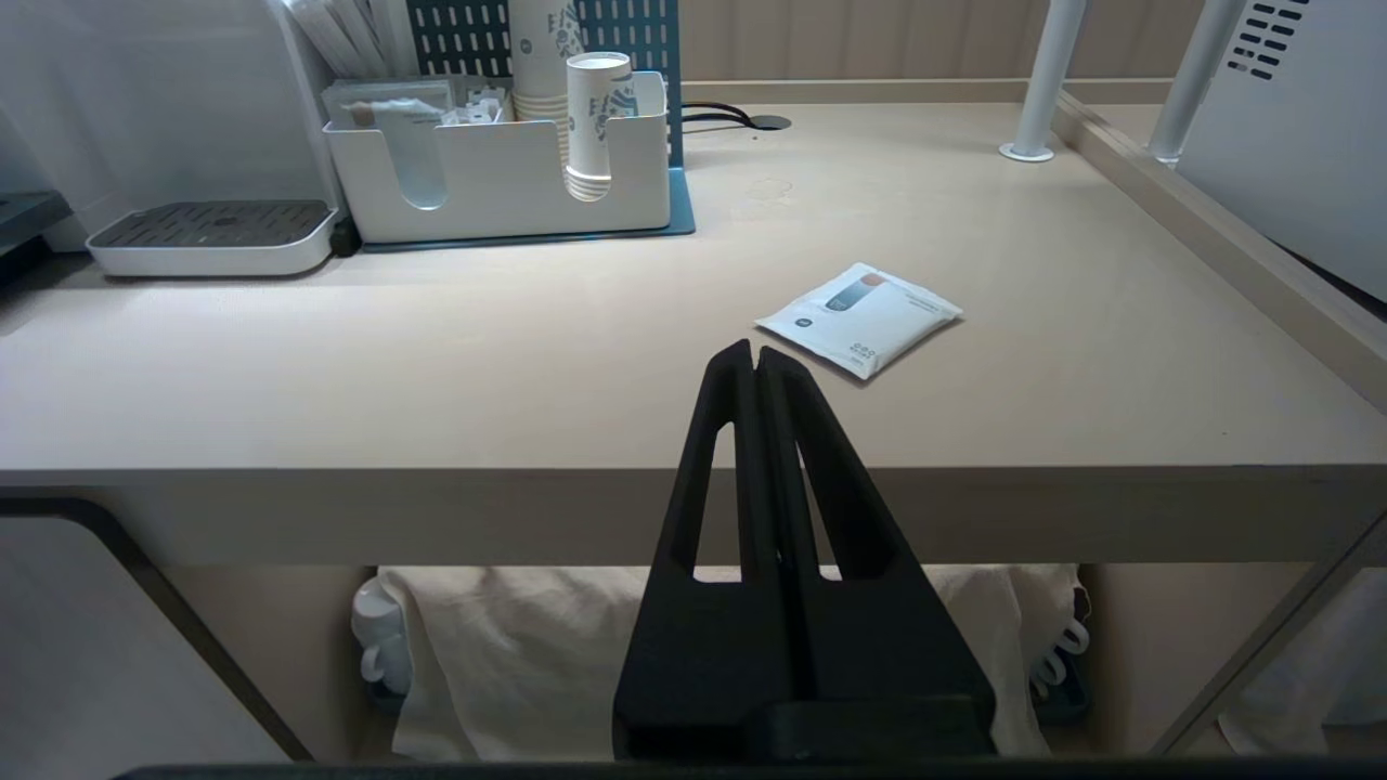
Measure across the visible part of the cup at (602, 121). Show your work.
Physical size ≈ 9.8 cm
Edges: (602, 52), (602, 177)
Apparent size = 177 − 52 = 125 px
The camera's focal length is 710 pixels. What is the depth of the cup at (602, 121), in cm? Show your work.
Depth = focal length × physical size / apparent size = 710 × 9.8 / 125 = 55.7 cm
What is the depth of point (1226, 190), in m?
0.624
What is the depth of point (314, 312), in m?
0.545
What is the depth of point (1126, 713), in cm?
69.4
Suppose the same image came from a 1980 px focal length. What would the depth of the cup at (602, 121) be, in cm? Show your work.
Depth = focal length × physical size / apparent size = 1980 × 9.8 / 125 = 155.2 cm
